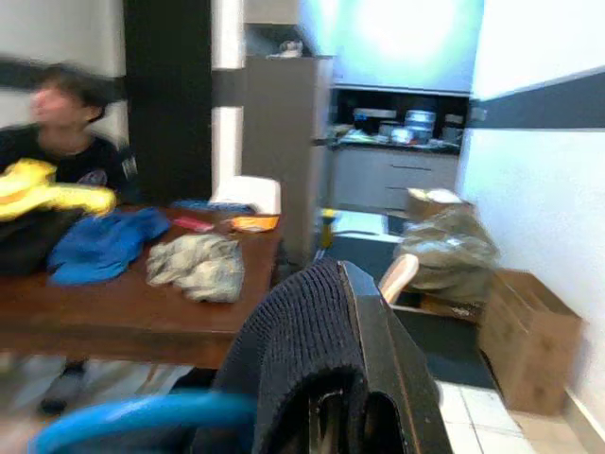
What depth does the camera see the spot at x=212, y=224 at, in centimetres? 103.4 centimetres
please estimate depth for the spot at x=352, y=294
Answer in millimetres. 78 millimetres
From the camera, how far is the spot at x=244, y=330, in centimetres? 9.7 centimetres
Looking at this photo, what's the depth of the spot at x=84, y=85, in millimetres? 1110 millimetres
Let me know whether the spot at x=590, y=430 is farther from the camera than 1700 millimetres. no
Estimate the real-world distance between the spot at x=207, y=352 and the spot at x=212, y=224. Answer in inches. 20.1 inches
